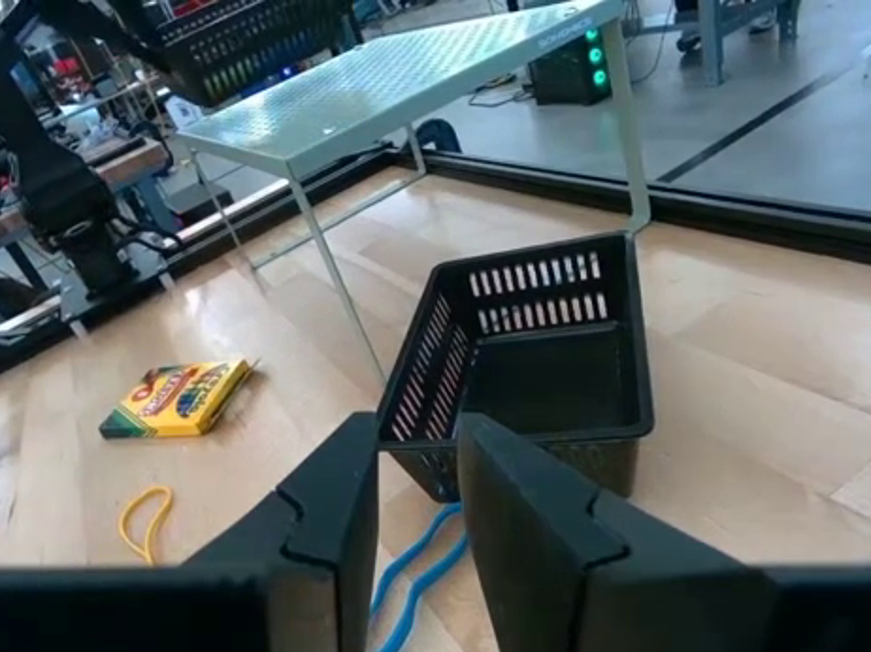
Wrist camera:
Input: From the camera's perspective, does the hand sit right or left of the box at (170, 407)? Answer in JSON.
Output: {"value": "right"}
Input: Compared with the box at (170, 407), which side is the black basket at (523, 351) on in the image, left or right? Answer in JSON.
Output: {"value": "right"}
